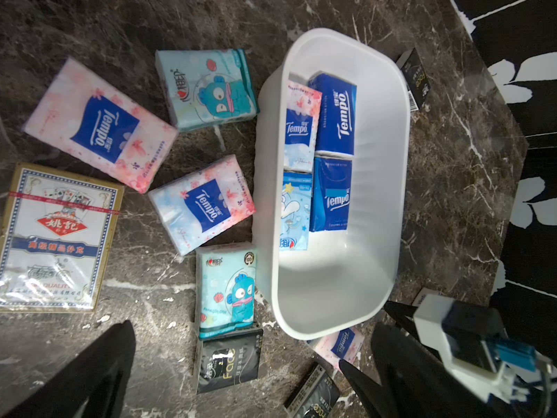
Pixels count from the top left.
Is the white storage box at (396, 202) on the gripper's right or left side? Answer in a sentence.
For alignment with the white storage box at (396, 202), the direction of travel is right.
What's the approach distance from the fingertips to the white storage box at (396, 202) in mm? Answer in a sentence.
The approach-axis offset between the TCP and the white storage box at (396, 202) is 168 millimetres.
